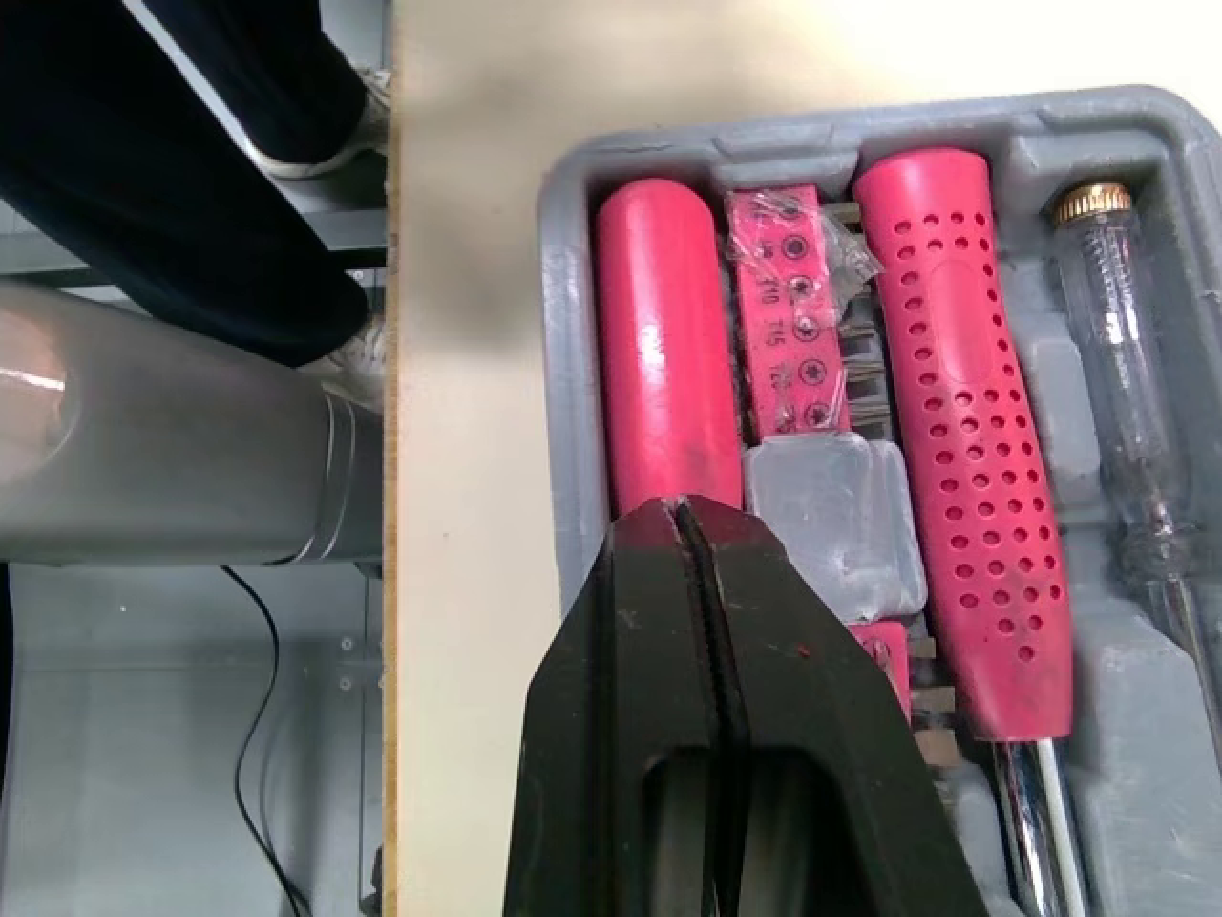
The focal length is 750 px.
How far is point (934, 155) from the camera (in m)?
0.132
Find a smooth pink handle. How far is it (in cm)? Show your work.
Position in the image: (663, 344)
Edges: (603, 349), (729, 341)
Span in the image = √((729 - 603)² + (349 - 341)²) = 126 px
True span ≈ 2.2 cm
Distance = focal length · true span / span in the image = 750 · 2.2 / 126 = 13.1 cm
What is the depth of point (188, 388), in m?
0.260
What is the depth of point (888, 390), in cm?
13.6
